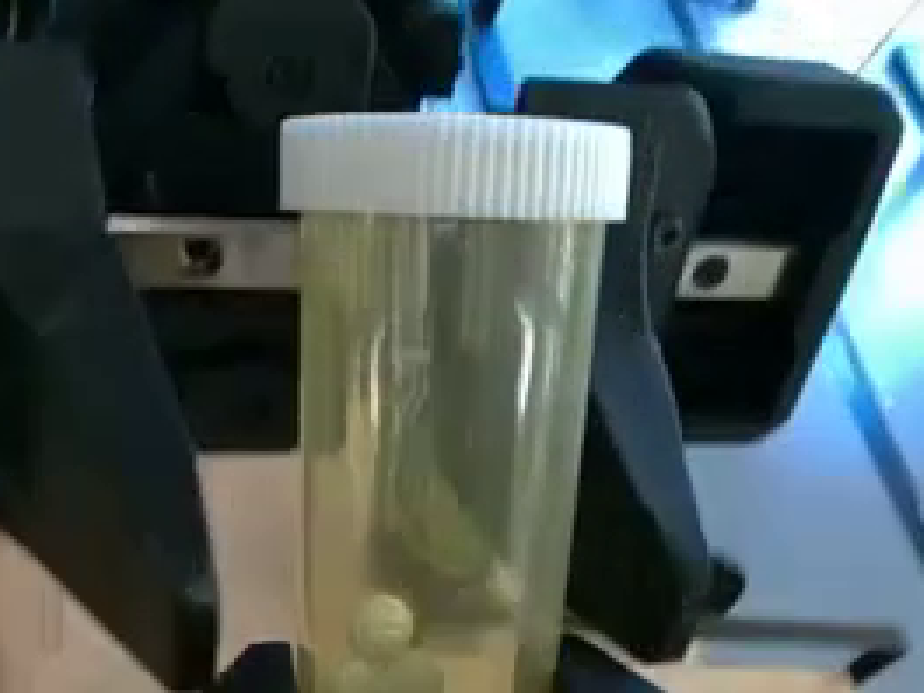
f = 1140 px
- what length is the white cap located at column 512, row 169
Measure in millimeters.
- around 26mm
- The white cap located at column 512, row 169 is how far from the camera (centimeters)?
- It's 8.2cm away.
